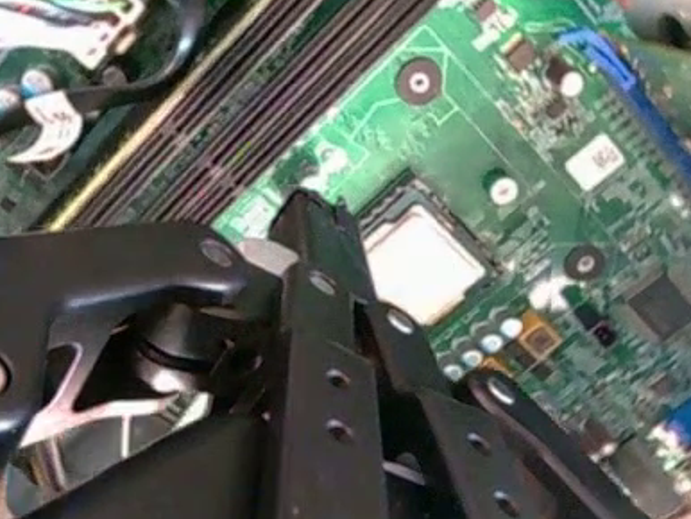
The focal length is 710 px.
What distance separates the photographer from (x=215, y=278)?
10.5 centimetres

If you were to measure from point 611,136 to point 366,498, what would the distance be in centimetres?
15.6

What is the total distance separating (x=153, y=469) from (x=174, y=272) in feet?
0.120

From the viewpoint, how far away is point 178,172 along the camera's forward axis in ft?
0.610

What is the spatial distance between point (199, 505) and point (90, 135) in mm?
135

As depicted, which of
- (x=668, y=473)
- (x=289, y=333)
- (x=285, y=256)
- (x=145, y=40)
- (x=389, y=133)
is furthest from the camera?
(x=668, y=473)

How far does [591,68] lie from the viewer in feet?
0.630

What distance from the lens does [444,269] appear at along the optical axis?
0.675ft

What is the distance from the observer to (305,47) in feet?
0.577

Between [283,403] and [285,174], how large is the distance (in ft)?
0.396

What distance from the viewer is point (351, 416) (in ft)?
0.282

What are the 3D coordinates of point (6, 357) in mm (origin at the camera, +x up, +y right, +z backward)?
(-10, -36, -71)

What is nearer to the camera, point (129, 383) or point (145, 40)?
point (129, 383)

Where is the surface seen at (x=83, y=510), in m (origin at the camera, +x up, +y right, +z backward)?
(-0.023, -0.024, -0.062)

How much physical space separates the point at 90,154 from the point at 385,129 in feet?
0.260

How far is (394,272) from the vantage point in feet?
0.670

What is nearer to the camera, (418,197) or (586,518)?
(586,518)

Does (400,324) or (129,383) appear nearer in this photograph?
(129,383)

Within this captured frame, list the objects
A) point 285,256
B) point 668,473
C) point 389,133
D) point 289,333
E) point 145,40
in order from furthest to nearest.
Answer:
point 668,473 > point 389,133 > point 145,40 > point 285,256 > point 289,333

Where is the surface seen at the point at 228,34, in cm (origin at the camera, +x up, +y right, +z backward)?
(4.5, -2.4, -14.2)

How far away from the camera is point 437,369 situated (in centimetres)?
12.2

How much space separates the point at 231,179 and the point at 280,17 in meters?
0.043

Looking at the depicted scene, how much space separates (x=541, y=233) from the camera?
0.212 metres
